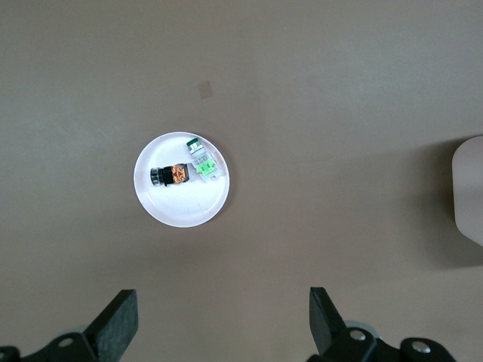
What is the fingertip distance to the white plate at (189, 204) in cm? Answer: 43.1 centimeters
